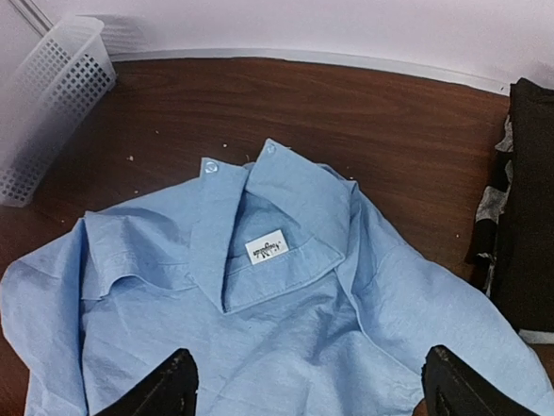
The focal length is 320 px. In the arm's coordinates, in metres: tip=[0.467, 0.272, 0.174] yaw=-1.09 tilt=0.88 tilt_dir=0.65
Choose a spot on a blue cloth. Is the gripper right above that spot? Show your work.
Blue cloth: at (317, 334)
Where the gripper would land: (349, 352)
Gap right in the image ≈ -0.023 m
Gap up in the image ≈ 0.014 m
Image right, in the arm's axes = (cos(yaw), sin(yaw)) = (cos(-1.09), sin(-1.09)) = (0.462, -0.887)
Image up, in the arm's axes = (-sin(yaw), cos(yaw)) = (0.887, 0.462)
Move = gap right × image right + gap up × image up = -0.023 × (0.462, -0.887) + 0.014 × (0.887, 0.462) = (0.002, 0.027) m
Target = tip + move = (0.467, 0.272) + (0.002, 0.027) = (0.469, 0.299) m
Distance to move = √(0.002² + 0.027²) = 0.027 m
Lined up (within 0.02 m)? 0.027 ≥ 0.02, so no
